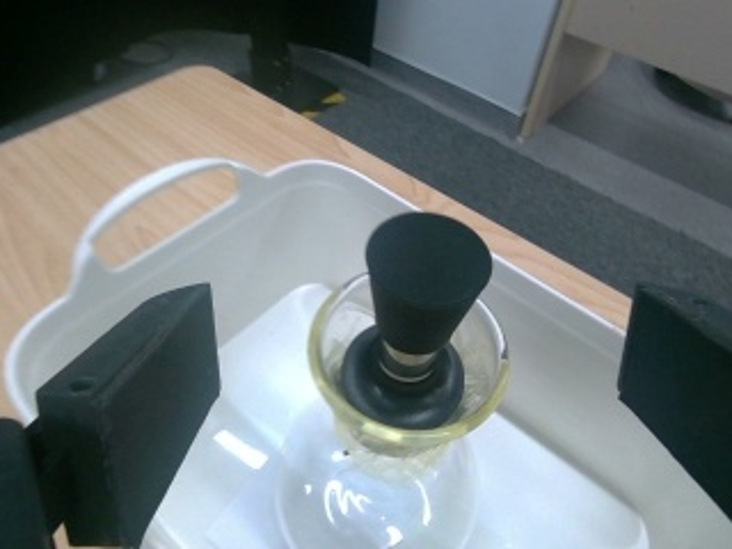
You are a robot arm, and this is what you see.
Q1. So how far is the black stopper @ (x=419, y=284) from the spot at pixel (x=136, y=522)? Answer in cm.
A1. Roughly 6.2 centimeters in a straight line.

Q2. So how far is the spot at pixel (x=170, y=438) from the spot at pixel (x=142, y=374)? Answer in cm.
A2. Roughly 1.5 centimeters in a straight line.

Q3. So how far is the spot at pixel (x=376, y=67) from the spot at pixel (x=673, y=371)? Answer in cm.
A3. Roughly 179.5 centimeters in a straight line.

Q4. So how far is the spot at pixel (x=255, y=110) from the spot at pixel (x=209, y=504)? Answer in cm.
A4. Roughly 33.9 centimeters in a straight line.

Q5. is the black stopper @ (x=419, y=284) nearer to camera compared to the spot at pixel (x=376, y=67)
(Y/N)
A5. Y

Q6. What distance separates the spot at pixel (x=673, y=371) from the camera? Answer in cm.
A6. Approximately 8.3 centimeters.

